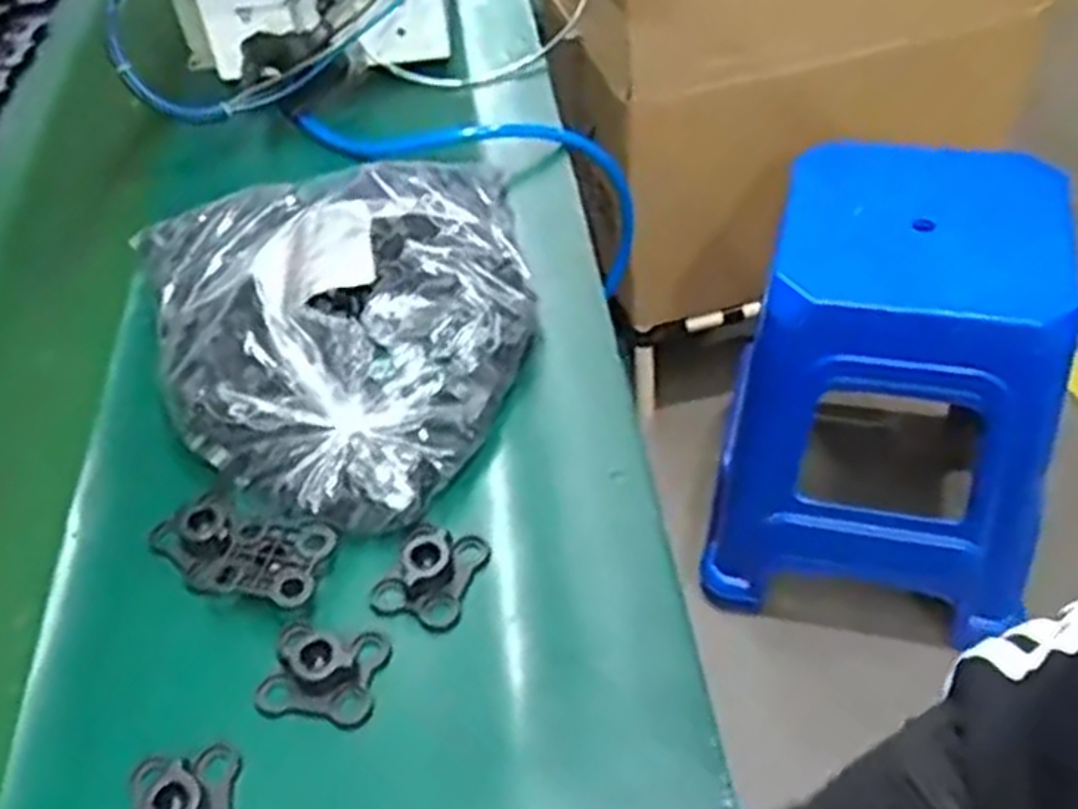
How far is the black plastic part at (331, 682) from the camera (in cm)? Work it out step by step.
Endpoints: (255, 690), (373, 708)
Physical size: about 6.0 cm
Apparent size = sqrt((373 - 255)^2 + (708 - 690)^2) = 119 px
Focal length: about 990 px
Depth = focal length * physical size / apparent size = 990 * 6.0 / 119 = 49.9 cm
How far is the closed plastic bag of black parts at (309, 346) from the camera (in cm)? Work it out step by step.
Endpoints: (156, 330), (535, 330)
Physical size: about 23.9 cm
Apparent size = 535 - 156 = 379 px
Depth = focal length * physical size / apparent size = 990 * 23.9 / 379 = 62.4 cm
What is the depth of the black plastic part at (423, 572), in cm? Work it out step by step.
Endpoints: (474, 535), (426, 629)
Physical size: about 5.8 cm
Apparent size = sqrt((474 - 426)^2 + (629 - 535)^2) = 106 px
Depth = focal length * physical size / apparent size = 990 * 5.8 / 106 = 54.2 cm
